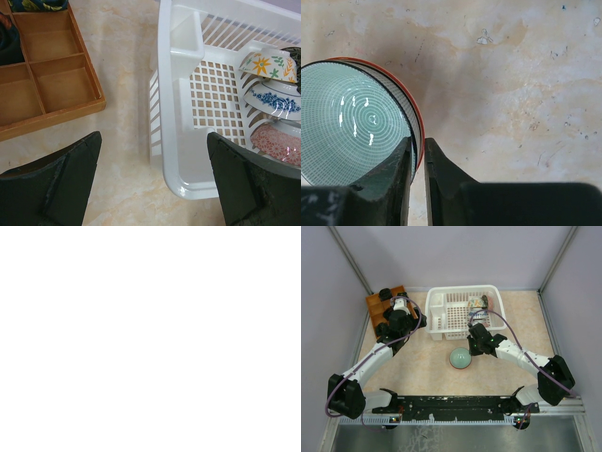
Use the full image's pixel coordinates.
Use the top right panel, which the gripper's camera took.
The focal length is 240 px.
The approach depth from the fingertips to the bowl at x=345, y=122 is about 4.0 cm.
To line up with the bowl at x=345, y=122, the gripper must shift left.
